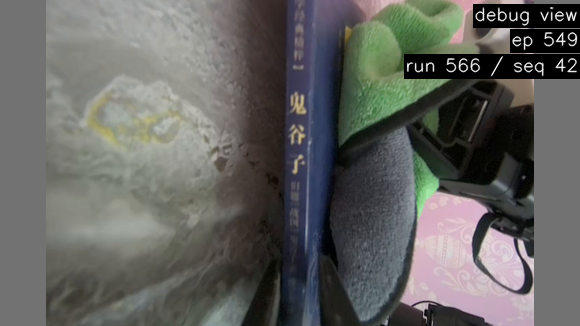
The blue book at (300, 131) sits 5.5 cm from the gripper's fingertips.
